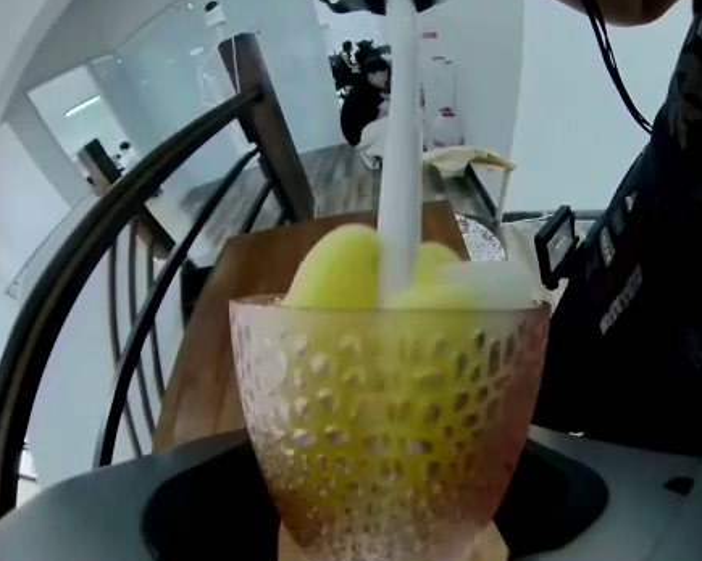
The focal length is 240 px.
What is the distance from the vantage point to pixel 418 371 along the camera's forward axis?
0.161ft

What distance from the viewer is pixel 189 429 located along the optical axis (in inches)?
14.49

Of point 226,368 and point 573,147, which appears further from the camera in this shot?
point 573,147

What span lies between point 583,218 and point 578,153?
61.9 cm

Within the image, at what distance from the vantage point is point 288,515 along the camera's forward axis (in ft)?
0.214

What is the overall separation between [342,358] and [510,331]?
0.039 meters

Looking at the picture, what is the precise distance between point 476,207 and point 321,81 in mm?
2510

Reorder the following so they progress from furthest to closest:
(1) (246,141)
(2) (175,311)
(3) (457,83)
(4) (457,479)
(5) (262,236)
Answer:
(2) (175,311), (3) (457,83), (1) (246,141), (5) (262,236), (4) (457,479)

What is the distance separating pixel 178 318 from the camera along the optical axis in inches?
81.63

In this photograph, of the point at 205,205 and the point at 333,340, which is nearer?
the point at 333,340

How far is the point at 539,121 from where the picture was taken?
100.5 centimetres

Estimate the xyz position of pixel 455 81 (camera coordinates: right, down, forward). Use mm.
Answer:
(901, -1877, 1796)

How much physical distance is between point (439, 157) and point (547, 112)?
2.785 ft

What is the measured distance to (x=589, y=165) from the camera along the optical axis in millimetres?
1112

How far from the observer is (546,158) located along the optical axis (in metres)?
1.163

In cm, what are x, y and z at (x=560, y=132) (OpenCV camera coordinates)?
(119.6, -91.6, 101.7)

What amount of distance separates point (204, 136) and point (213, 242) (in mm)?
2104

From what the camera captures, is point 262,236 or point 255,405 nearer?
point 255,405

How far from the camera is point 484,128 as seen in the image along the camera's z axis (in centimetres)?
147.4

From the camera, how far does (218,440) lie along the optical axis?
0.072m

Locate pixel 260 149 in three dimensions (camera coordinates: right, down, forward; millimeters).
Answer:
(-438, -627, 1082)

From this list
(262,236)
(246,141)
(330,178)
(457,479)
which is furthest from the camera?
(330,178)

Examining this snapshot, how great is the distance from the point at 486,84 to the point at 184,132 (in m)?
1.776
